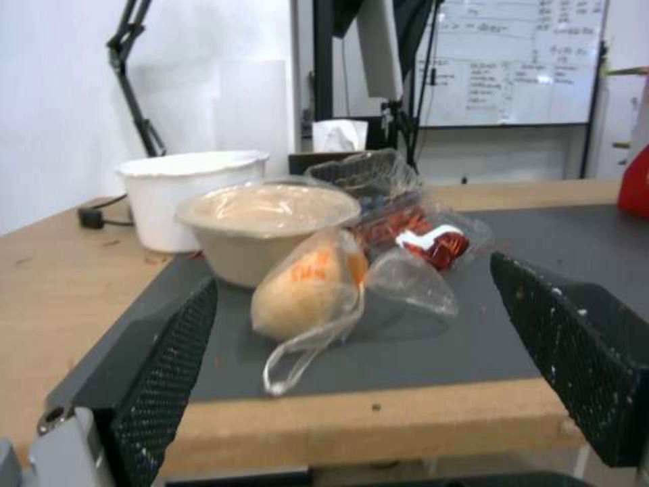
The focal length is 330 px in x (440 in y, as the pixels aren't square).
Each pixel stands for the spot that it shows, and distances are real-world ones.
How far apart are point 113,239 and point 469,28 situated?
2632mm

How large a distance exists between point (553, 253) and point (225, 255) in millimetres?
413

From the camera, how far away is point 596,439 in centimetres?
7.6

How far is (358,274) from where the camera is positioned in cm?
26.8

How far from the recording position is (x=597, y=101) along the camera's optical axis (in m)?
2.629

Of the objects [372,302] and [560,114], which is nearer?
[372,302]

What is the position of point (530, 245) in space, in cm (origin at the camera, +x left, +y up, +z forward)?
(-29.1, 0.2, 45.9)

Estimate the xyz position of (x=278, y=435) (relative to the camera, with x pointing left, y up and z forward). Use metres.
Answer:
(0.028, -0.089, 0.209)

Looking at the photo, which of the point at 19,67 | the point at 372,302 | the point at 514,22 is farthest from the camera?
the point at 514,22

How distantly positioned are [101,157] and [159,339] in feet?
2.940

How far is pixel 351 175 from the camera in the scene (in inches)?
20.39

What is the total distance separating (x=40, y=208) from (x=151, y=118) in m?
0.339

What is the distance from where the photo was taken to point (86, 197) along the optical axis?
0.822m

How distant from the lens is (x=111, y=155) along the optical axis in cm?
80.5

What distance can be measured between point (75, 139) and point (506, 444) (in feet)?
3.171

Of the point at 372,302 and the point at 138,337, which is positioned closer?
the point at 138,337

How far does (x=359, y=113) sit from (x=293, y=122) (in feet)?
6.922

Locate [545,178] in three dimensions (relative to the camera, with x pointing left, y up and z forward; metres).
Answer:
(-2.018, 0.471, 2.957)

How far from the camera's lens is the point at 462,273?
1.283 feet

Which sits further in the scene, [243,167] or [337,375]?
[243,167]

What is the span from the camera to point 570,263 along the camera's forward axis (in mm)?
401

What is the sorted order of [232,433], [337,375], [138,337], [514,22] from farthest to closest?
1. [514,22]
2. [337,375]
3. [232,433]
4. [138,337]

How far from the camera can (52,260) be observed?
0.470 metres
